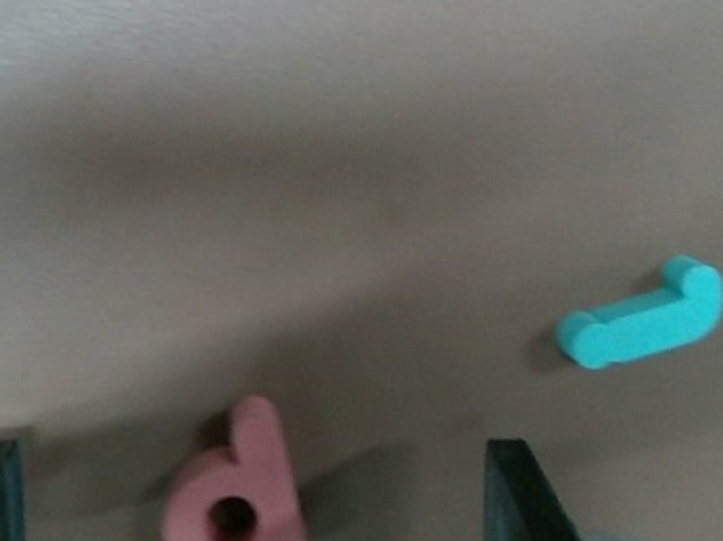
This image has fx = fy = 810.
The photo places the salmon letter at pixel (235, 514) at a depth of 15.9 cm.
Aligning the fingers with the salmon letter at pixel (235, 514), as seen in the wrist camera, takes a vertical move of 0.9 cm down.
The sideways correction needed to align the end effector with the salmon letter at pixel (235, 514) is 0.3 cm left.
